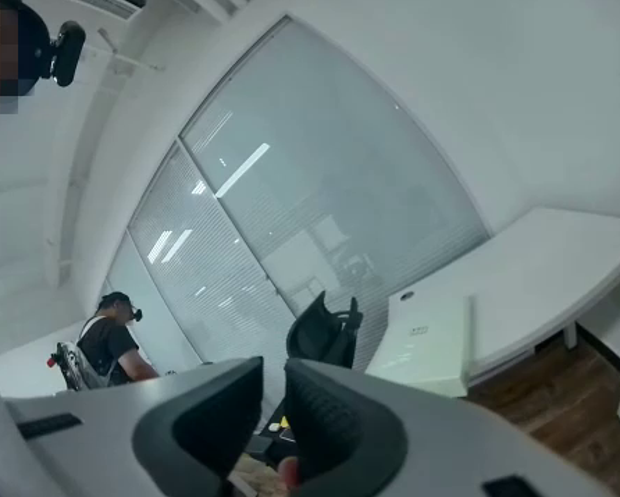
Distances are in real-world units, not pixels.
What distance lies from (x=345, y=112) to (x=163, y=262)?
5.549 ft

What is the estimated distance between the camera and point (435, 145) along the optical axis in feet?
2.761

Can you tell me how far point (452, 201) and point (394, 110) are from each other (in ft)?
1.600

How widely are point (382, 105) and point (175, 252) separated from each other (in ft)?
5.405

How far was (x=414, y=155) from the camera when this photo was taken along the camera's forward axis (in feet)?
2.892

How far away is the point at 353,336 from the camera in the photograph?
2.113 feet

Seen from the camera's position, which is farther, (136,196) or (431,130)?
(136,196)

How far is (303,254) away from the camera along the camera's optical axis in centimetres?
111.7

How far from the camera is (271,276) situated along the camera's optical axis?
1196 millimetres

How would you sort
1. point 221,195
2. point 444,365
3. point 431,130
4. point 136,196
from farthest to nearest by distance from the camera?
point 136,196, point 221,195, point 431,130, point 444,365

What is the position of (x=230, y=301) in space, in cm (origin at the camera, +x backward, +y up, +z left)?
(-132.1, -36.1, 53.6)

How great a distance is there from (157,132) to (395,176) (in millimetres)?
1723

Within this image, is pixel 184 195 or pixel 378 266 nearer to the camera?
pixel 378 266

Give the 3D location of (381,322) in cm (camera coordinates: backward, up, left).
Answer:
(-105.2, -38.0, -38.0)

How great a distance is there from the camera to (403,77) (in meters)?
0.810

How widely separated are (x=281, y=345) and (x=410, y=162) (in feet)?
4.114

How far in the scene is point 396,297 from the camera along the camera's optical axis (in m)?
0.941

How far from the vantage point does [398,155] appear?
903 mm

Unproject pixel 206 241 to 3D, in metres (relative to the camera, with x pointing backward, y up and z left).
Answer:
(-1.299, 0.050, 0.695)

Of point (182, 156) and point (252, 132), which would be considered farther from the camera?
point (182, 156)

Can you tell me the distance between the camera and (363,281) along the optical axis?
1048mm

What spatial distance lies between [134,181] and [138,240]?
21.52 inches

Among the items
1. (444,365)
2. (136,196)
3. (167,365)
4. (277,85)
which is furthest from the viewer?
(167,365)
